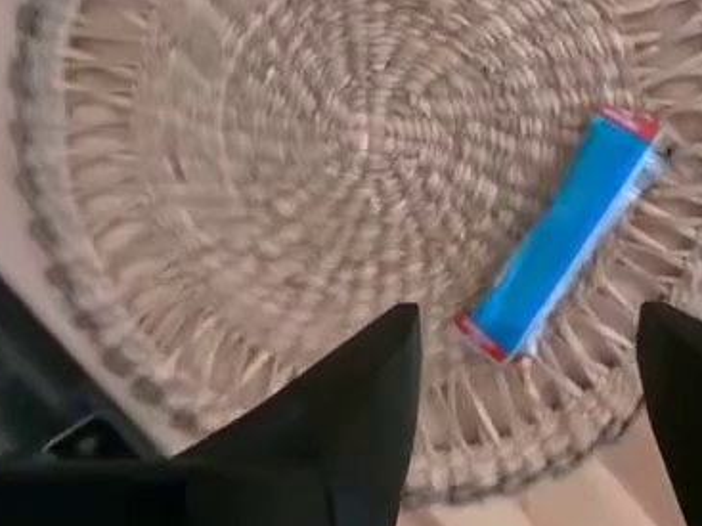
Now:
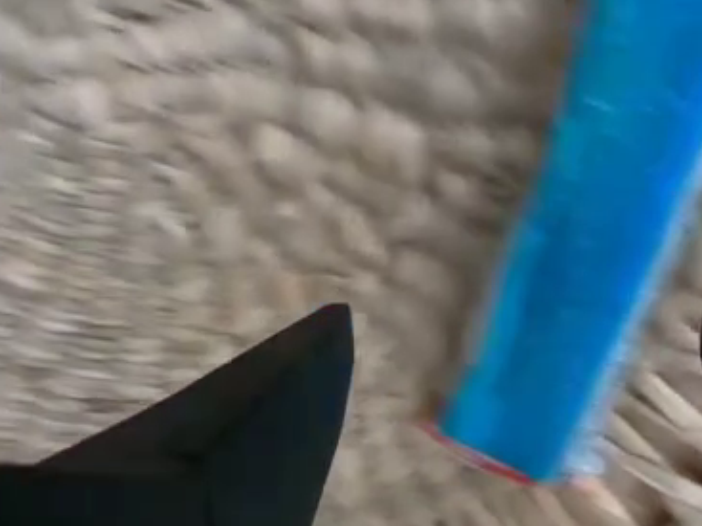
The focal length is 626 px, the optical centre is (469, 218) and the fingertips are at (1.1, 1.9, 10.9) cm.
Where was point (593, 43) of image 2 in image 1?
[569, 180]
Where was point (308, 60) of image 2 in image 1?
[463, 150]
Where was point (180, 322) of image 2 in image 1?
[354, 249]
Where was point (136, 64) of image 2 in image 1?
[390, 132]
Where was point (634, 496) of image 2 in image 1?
[546, 388]
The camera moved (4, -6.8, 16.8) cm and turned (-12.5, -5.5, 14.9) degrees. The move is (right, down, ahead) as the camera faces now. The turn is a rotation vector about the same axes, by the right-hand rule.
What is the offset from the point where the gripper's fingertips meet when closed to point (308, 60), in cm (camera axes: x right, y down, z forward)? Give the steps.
Same point in image 1: (463, 150)
Lens distortion: small
Corrected for the turn = (463, 150) rotated by (12.5, 5.5, -14.9) degrees = (487, 3)
Parallax in x = 487 - 308 = 179 px
Pixels from centre = 487 - 469 = 18 px
Depth = (focal length * move right - pixels from centre * move ahead) / parallax = (626 * 4 - 18 * 16.8) / 179 = (2504 - 302.4) / 179 = 2201.6 / 179 = 12.3 cm
Right of the camera = (x - centre x) * depth / focal length = (308 - 469) * 12.3 / 626 = -3.2 cm
Down from the camera = (y - centre y) * depth / focal length = (60 - 218) * 12.3 / 626 = -3.1 cm
Offset = (right, down, depth) - fingertips = (-3.2, -3.1, 12.3) - (1.1, 1.9, 10.9) = (-4.3, -5.0, 1.4) cm
Between the fingers? no
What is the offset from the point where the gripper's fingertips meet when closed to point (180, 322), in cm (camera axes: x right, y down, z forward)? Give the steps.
Same point in image 1: (354, 249)
Lens distortion: small
Corrected for the turn = (354, 249) rotated by (12.5, 5.5, -14.9) degrees = (408, 134)
Parallax in x = 408 - 180 = 228 px
Pixels from centre = 408 - 469 = -61 px
Depth = (focal length * move right - pixels from centre * move ahead) / parallax = (626 * 4 - (-61) * 16.8) / 228 = (2504 - (-1024.8)) / 228 = 3528.8 / 228 = 15.5 cm
Right of the camera = (x - centre x) * depth / focal length = (180 - 469) * 15.5 / 626 = -7.2 cm
Down from the camera = (y - centre y) * depth / focal length = (322 - 218) * 15.5 / 626 = 2.6 cm
Offset = (right, down, depth) - fingertips = (-7.2, 2.6, 15.5) - (1.1, 1.9, 10.9) = (-8.3, 0.7, 4.6) cm
Between the fingers? no
